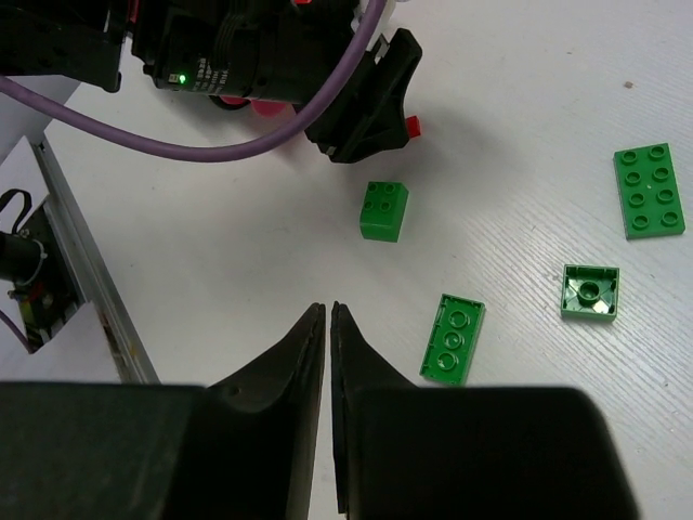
> Which is at less depth: the surface at column 522, row 381 or the surface at column 0, row 251?
surface at column 522, row 381
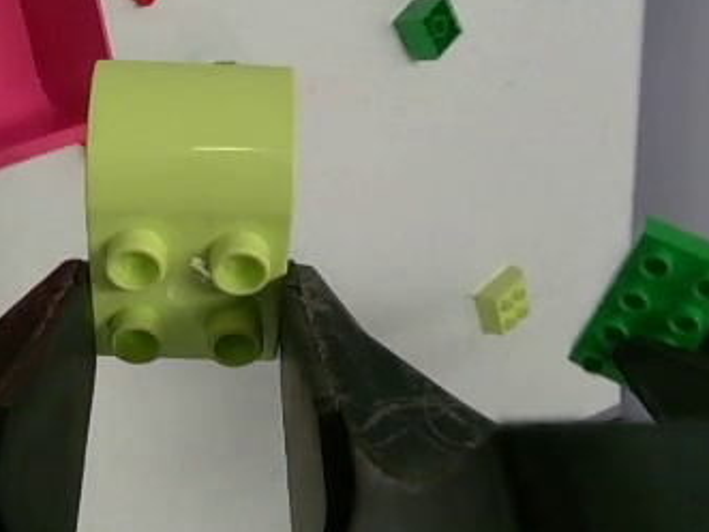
> Which is at less depth: the surface at column 665, row 400 or the surface at column 352, row 367?
surface at column 352, row 367
